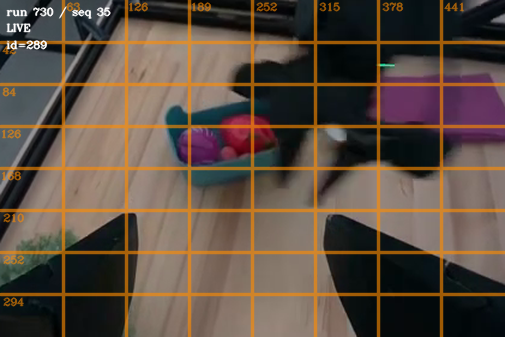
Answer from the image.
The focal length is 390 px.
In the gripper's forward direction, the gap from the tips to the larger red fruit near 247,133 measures 370 millimetres.
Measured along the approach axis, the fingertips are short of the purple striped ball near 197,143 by 359 millimetres.
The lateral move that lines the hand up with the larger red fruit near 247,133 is 53 millimetres right.
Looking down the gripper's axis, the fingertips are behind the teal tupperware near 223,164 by 325 millimetres.
